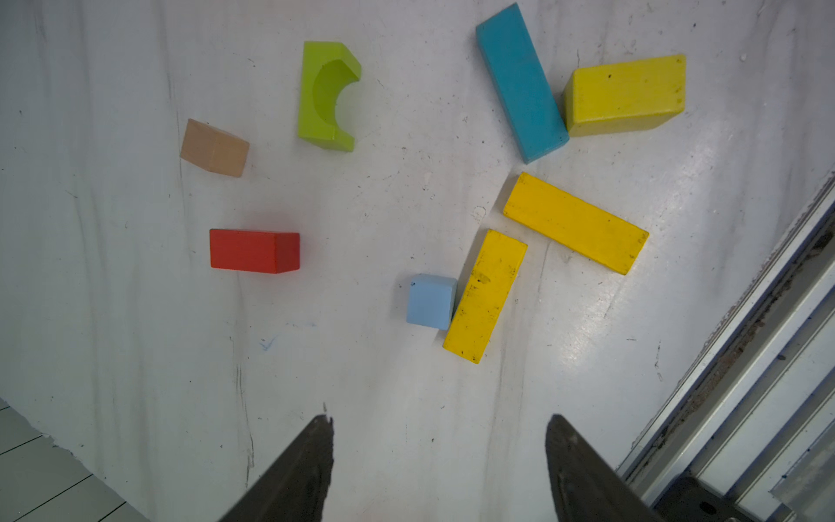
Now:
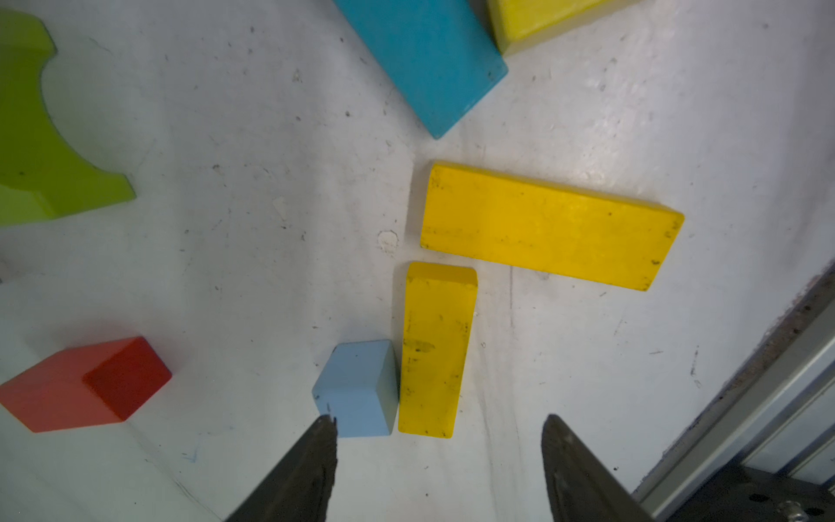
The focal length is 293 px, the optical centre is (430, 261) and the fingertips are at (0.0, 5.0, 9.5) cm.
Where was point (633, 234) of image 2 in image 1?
[620, 235]
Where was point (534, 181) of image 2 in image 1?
[571, 195]
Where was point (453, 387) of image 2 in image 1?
[493, 317]
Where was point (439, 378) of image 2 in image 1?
[486, 306]
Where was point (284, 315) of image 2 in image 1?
[396, 244]
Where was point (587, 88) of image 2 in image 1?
[605, 161]
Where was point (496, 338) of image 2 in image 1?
[526, 298]
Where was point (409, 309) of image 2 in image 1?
[483, 249]
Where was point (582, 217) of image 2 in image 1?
[593, 218]
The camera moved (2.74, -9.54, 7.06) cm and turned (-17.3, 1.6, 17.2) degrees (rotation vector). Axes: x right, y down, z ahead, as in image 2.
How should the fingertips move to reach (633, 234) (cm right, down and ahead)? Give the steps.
Match in image 1: (620, 235)
Lens distortion: small
Corrected for the turn = (620, 235) rotated by (17.3, -1.6, -17.2) degrees = (597, 82)
Parallax in y = 82 − 234 = -152 px
Pixels from centre = 82 − 261 = -179 px
Depth = (focal length × move down − pixels from centre × move ahead) / parallax = (293 × (-9.54) − (-179) × 7.06) / (-152) = (-2795.22 − (-1263.74)) / (-152) = -1531.48 / (-152) = 10.1 cm
Right of the camera = (x − centre x) × depth / focal length = (633 − 430) × 10.1 / 293 = 7.0 cm
Down from the camera = (y − centre y) × depth / focal length = (234 − 261) × 10.1 / 293 = -0.9 cm
From the fingertips = (right, down, depth) − fingertips = (7.0, -0.9, 10.1) − (0.0, 5.0, 9.5) = (7.0, -5.9, 0.6) cm
Would closing now pinch that exact spot? no
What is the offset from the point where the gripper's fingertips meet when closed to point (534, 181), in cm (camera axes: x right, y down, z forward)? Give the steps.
Match in image 1: (571, 195)
Lens distortion: small
Corrected for the turn = (571, 195) rotated by (17.3, -1.6, -17.2) degrees = (538, 49)
Parallax in y = 49 − 181 = -132 px
Pixels from centre = 49 − 261 = -212 px
Depth = (focal length × move down − pixels from centre × move ahead) / parallax = (293 × (-9.54) − (-212) × 7.06) / (-132) = (-2795.22 − (-1496.72)) / (-132) = -1298.5 / (-132) = 9.8 cm
Right of the camera ≈ 3.5 cm
Down from the camera ≈ -2.5 cm
From the fingertips = (right, down, depth) − fingertips = (3.5, -2.5, 9.8) − (0.0, 5.0, 9.5) = (3.5, -7.5, 0.3) cm
Would closing now pinch that exact spot? no
